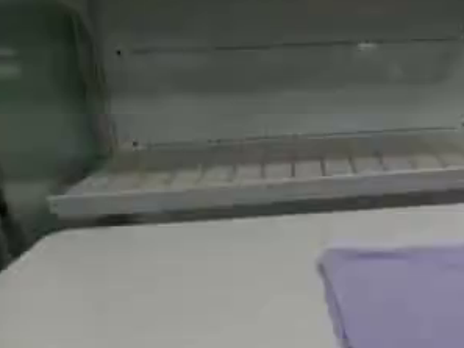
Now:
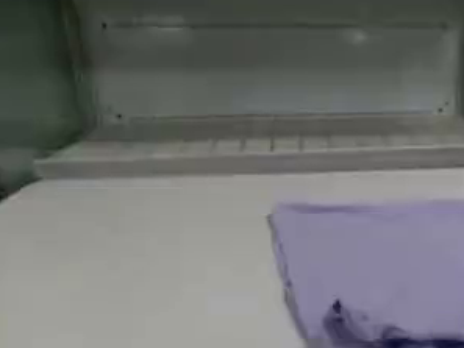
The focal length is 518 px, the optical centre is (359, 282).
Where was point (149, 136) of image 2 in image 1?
[166, 164]
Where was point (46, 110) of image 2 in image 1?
[61, 142]
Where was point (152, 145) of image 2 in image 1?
[170, 175]
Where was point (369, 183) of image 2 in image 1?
[412, 223]
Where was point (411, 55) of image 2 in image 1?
[433, 70]
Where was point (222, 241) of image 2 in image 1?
[261, 306]
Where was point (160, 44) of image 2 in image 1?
[175, 68]
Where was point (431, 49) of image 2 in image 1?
[454, 62]
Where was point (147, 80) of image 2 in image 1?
[163, 105]
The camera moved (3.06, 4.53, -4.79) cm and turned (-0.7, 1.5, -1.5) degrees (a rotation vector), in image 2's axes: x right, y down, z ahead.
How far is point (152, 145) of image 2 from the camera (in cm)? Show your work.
Match in image 1: (170, 175)
Lens distortion: small
Without the rotation = (170, 175) rotated by (0.7, -1.5, 1.5) degrees = (157, 162)
Disparity in y = 162 - 145 = 17 px
Pixels from centre = 162 - 282 = -120 px
Depth = (focal length × move down - pixels from centre × move ahead) / disparity = (518 × 4.53 - (-120) × (-4.79)) / 17 = (2346.54 - 574.8) / 17 = 1771.74 / 17 = 104.2 cm
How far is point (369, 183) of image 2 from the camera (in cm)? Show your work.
Match in image 1: (412, 223)
Lens distortion: small
Without the rotation = (412, 223) rotated by (0.7, -1.5, 1.5) degrees = (400, 218)
Disparity in y = 218 - 183 = 35 px
Pixels from centre = 218 - 282 = -64 px
Depth = (focal length × move down - pixels from centre × move ahead) / disparity = (518 × 4.53 - (-64) × (-4.79)) / 35 = (2346.54 - 306.56) / 35 = 2039.98 / 35 = 58.3 cm
